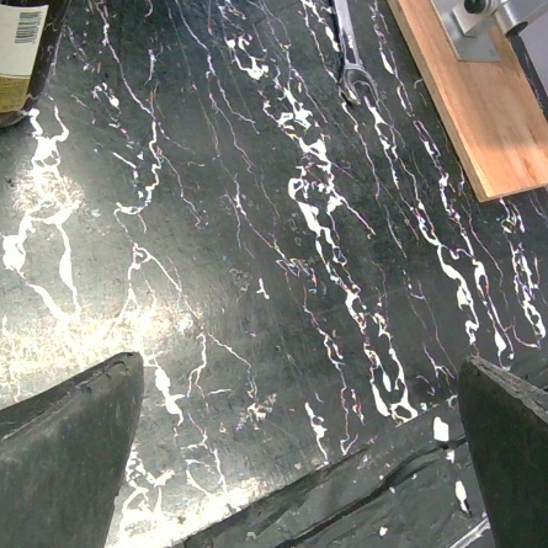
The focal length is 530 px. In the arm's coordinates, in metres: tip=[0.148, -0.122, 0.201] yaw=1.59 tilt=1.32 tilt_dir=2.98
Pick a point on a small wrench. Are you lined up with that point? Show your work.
Small wrench: at (354, 74)
Going straight down, the gripper lands at: (104, 438)
Offset right in the picture ≈ 0.184 m
Offset up in the picture ≈ 0.361 m
Picture right, in the arm's axes = (cos(yaw), sin(yaw)) = (cos(1.59), sin(1.59)) = (-0.019, 1.000)
Picture up, in the arm's axes = (-sin(yaw), cos(yaw)) = (-1.000, -0.019)
Move = offset right * picture right + offset up * picture up = 0.184 * (-0.019, 1.000) + 0.361 * (-1.000, -0.019) = (-0.364, 0.177) m
New position = tip + move = (0.148, -0.122) + (-0.364, 0.177) = (-0.216, 0.055) m
Length of the move = sqrt((-0.364)^2 + 0.177^2) = 0.405 m
Lined up (within 0.02 m)? 0.405 >= 0.02, so no
